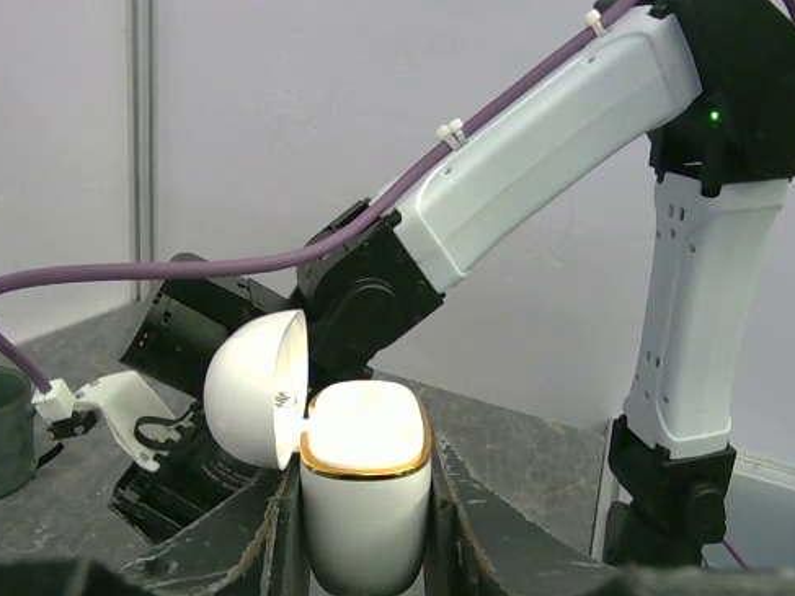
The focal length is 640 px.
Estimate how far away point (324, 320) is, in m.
0.329
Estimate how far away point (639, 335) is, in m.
0.770
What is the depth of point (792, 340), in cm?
71.0
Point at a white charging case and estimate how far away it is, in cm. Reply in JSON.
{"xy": [363, 441], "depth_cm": 10.7}
